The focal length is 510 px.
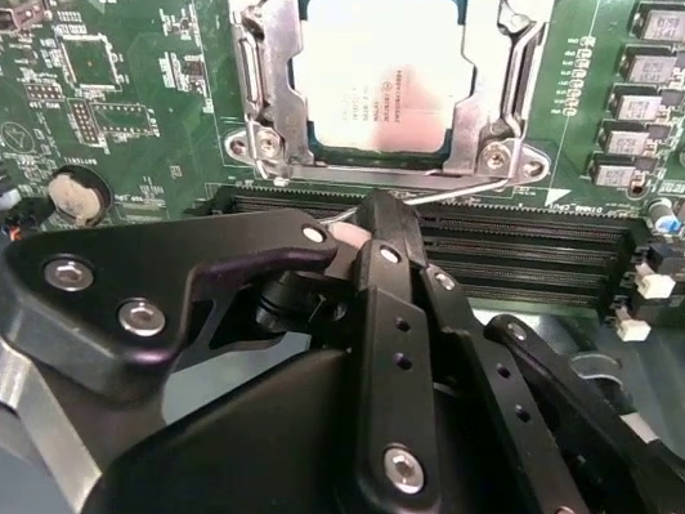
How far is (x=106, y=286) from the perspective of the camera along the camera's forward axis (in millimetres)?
73

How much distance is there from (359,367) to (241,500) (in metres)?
0.028

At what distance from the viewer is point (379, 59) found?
0.136 metres

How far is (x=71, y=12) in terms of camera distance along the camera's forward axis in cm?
15.1

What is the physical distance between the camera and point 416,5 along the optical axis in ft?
0.413

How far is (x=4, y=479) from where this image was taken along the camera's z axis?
151mm

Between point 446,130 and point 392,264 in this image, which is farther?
point 446,130

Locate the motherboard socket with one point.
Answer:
(255, 84)

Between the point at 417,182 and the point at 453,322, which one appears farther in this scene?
the point at 417,182

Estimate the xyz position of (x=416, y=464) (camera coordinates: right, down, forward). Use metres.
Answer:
(0.009, 0.026, 0.064)

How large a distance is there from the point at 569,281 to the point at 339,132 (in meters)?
0.097

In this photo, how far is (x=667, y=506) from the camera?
82 mm

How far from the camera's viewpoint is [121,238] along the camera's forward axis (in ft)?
0.273

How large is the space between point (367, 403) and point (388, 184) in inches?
4.22

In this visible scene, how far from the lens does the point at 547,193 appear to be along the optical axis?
0.162m

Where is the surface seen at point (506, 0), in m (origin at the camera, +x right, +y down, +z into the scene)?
(0.041, -0.063, 0.123)

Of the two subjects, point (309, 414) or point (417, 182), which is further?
point (417, 182)
